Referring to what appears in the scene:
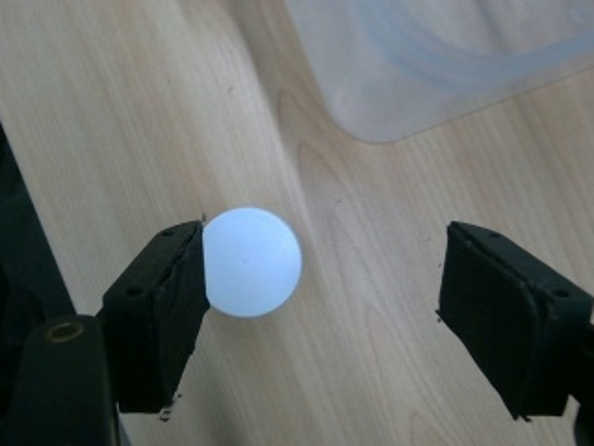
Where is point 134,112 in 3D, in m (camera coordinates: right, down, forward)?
(-0.081, -0.055, 0.197)

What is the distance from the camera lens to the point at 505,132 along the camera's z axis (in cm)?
21.2

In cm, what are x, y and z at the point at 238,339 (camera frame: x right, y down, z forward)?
(-2.9, 5.7, 19.6)

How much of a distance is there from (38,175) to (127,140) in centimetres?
4.6

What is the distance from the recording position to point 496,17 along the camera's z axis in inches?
8.40

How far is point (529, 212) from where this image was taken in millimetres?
211

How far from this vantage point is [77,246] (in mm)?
193

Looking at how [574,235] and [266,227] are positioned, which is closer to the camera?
[266,227]

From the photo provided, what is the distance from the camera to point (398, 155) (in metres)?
0.21

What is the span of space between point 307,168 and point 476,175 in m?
0.09

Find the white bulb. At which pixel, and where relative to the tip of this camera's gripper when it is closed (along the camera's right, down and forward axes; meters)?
(253, 261), offset (-0.022, 0.005, 0.034)

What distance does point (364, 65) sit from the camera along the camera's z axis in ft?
0.68

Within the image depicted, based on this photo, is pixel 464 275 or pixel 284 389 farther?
pixel 284 389

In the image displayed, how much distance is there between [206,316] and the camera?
7.70 inches

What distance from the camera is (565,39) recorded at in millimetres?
216

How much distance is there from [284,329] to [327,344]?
0.89 inches

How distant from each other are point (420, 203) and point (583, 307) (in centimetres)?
14.2
